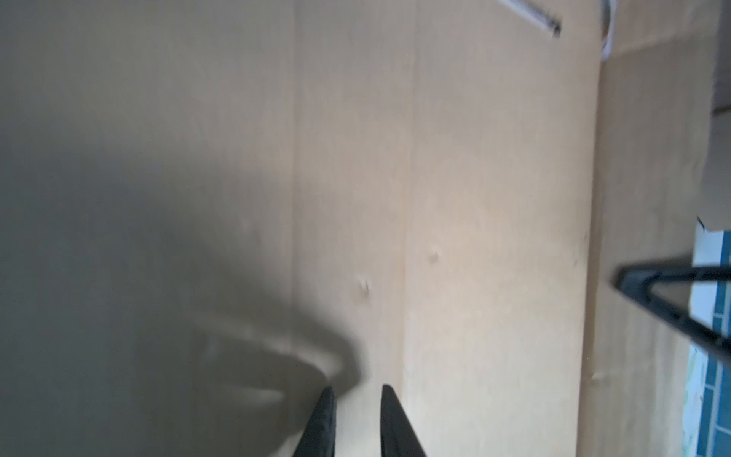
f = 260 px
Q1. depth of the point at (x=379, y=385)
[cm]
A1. about 10.8 cm

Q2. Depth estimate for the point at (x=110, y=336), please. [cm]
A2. about 6.8 cm

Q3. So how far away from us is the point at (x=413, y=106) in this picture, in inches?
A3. about 4.4 in

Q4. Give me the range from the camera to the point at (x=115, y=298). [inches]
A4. about 2.7 in

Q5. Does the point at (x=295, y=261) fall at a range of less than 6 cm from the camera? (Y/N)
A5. N

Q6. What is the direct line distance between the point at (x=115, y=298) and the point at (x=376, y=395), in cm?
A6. about 9.4 cm

